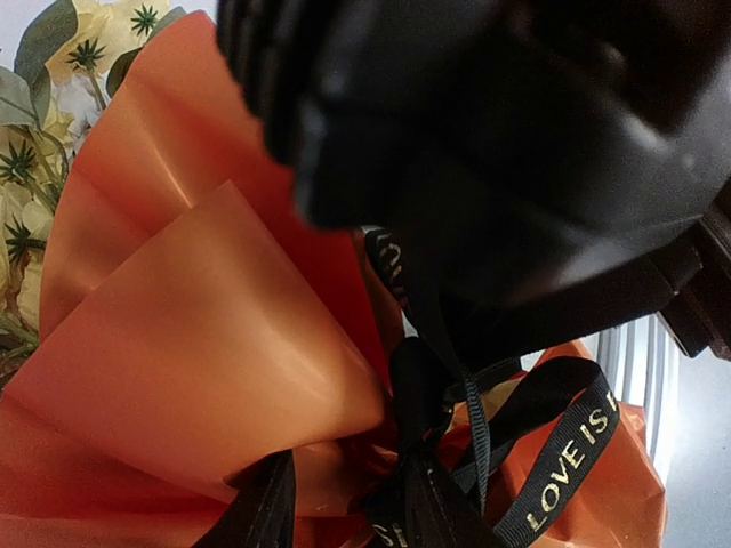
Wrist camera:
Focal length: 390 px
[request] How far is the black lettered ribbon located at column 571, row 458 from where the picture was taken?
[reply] 11.0cm
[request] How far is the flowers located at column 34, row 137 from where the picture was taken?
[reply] 12.2cm
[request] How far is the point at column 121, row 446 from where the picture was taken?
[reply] 7.6cm
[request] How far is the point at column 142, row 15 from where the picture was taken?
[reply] 18.3cm
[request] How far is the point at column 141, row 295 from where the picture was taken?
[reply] 7.3cm
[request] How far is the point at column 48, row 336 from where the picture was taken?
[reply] 6.8cm
